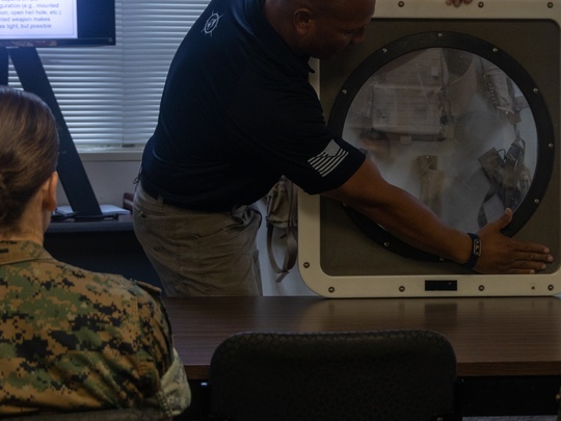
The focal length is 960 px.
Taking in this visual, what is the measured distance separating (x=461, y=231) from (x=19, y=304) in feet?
3.49

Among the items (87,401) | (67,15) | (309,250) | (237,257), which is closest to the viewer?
(87,401)

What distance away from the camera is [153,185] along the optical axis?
2340 mm

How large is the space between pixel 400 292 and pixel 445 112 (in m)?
0.41

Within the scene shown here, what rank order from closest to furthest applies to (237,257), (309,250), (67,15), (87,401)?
(87,401) < (309,250) < (237,257) < (67,15)

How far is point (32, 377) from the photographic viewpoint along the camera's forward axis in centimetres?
117

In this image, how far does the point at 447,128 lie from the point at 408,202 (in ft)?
0.82

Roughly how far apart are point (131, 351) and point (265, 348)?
21cm

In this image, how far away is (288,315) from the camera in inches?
72.4

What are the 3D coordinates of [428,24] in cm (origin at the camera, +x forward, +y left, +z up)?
(199, -31, 39)

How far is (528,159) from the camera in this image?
79.9 inches

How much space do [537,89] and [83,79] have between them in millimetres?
2580

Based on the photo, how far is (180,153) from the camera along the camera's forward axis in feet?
7.28

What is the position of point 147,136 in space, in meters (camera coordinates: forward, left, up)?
(4.20, 0.58, 0.32)

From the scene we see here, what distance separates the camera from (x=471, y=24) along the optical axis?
198cm

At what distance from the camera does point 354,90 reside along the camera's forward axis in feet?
6.59

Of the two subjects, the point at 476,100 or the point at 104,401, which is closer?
the point at 104,401

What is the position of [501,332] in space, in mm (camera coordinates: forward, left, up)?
(1694, -393, -216)

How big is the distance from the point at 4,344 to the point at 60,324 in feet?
0.22

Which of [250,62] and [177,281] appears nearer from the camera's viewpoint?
[250,62]

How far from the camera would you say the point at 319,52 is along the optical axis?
1.99m

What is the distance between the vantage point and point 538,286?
1994 millimetres

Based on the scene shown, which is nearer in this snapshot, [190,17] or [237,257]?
[237,257]
